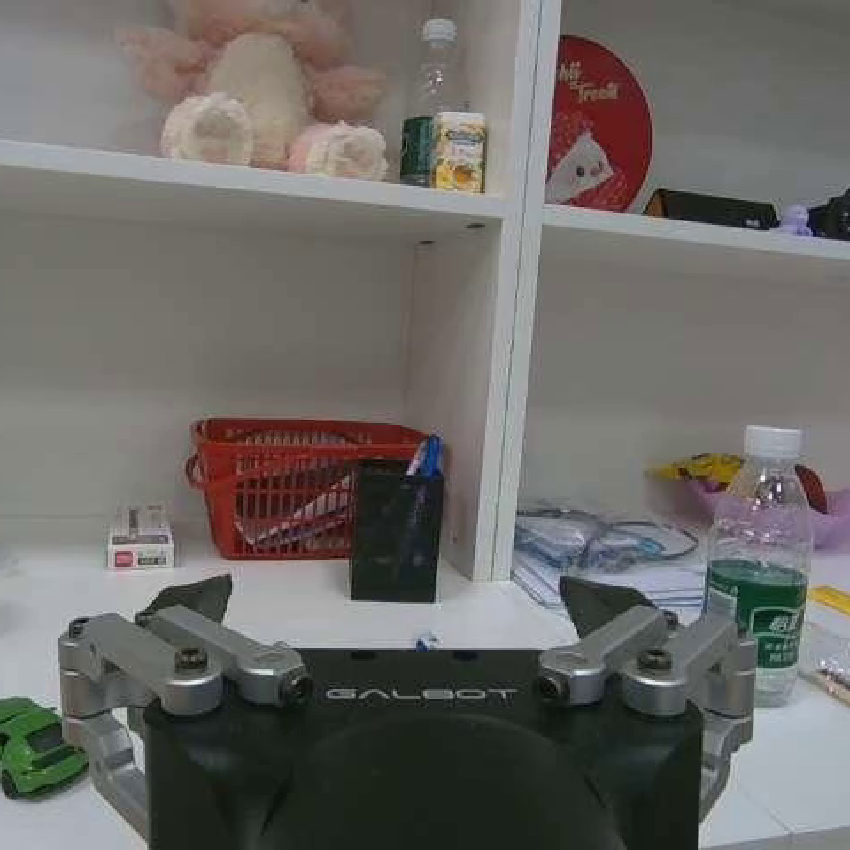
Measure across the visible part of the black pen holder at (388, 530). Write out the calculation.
Physical span ≈ 7.2 cm
Opposite edges: (353, 528), (439, 535)
Span in pixels = √((439 − 353)² + (535 − 528)²) = 86 px
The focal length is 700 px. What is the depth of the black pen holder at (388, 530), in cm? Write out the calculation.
Depth = focal length × physical span ÷ span in pixels = 700 × 7.2 ÷ 86 = 58.6 cm
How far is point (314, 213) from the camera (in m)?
0.628
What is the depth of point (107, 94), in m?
0.716
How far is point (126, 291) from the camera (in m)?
0.750
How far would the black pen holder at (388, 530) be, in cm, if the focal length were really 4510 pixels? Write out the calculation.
Depth = focal length × physical span ÷ span in pixels = 4510 × 7.2 ÷ 86 = 377.6 cm
